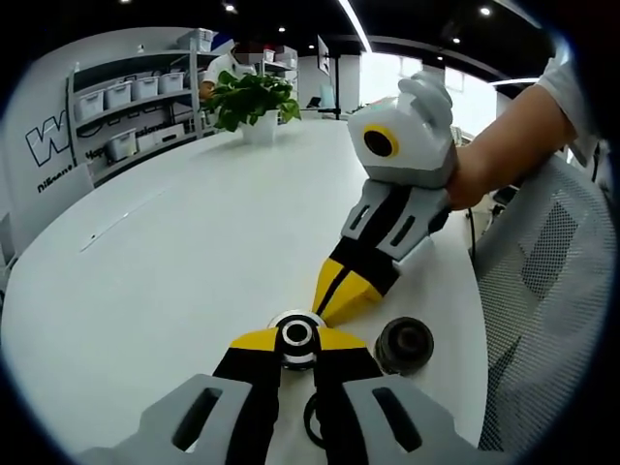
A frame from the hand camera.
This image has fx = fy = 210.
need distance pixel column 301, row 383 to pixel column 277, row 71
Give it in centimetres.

about 491.1 centimetres

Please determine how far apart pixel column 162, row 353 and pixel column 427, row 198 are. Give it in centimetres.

about 23.8 centimetres

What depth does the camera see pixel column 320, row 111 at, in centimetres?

about 173.8 centimetres

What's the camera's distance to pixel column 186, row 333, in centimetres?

about 13.3 centimetres

